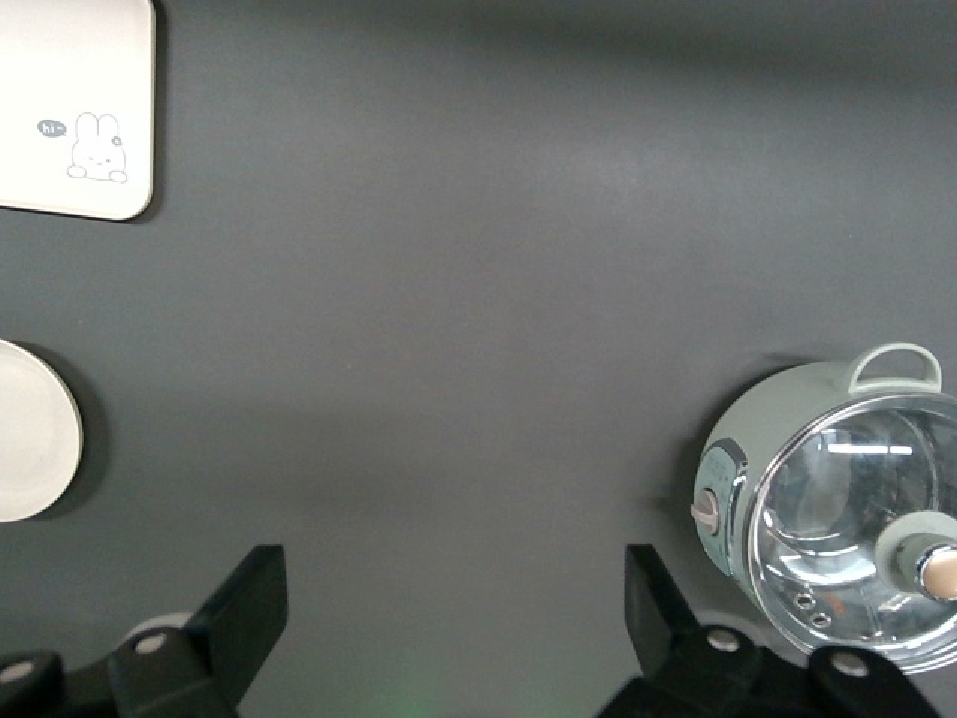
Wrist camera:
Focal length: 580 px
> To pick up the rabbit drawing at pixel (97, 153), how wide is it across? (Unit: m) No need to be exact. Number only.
0.05
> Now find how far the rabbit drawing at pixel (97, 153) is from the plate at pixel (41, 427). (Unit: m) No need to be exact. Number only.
0.29
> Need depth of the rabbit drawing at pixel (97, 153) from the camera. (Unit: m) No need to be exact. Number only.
0.56
